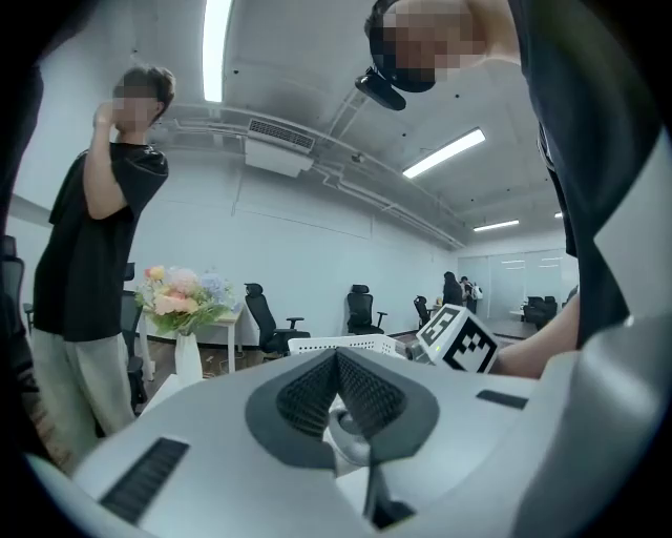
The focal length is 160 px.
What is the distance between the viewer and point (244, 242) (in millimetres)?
2206

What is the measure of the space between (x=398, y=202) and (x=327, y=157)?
1.927 meters

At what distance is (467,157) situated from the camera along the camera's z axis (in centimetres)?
211.6

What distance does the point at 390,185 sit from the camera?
3117 millimetres

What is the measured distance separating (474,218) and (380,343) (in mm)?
5790

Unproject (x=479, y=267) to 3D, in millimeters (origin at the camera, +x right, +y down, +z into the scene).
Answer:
(4528, -57, 3995)

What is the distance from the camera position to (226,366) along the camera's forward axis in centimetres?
159.0

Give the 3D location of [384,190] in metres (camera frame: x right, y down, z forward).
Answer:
(1.067, -1.707, 3.154)

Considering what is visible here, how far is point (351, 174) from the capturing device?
107.42 inches

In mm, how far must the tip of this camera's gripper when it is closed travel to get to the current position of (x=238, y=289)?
2520

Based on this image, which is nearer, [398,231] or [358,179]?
[358,179]

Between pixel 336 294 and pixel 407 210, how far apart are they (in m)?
2.224

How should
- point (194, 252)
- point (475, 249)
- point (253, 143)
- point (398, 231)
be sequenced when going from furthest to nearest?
point (475, 249)
point (398, 231)
point (194, 252)
point (253, 143)

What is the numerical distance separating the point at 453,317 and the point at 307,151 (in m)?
2.496

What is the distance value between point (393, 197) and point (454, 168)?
1483mm

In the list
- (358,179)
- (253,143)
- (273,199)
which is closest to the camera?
(253,143)

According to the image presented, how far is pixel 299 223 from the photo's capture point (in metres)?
2.626

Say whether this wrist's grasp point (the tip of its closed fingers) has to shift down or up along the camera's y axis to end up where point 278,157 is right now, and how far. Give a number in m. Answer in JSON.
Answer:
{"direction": "up", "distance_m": 1.658}

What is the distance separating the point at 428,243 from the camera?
4.251 m

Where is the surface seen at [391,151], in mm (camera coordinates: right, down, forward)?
(1035, -2193, 2474)

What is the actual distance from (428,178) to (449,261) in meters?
3.149

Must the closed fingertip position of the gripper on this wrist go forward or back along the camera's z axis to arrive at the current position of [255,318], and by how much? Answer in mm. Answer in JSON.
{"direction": "forward", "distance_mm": 1512}

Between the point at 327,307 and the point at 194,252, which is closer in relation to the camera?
the point at 194,252

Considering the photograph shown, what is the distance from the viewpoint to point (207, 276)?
1.089 feet

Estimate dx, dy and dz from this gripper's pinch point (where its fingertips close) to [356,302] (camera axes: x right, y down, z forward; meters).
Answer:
(0.377, 0.555, 2.765)

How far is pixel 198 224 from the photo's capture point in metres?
1.876
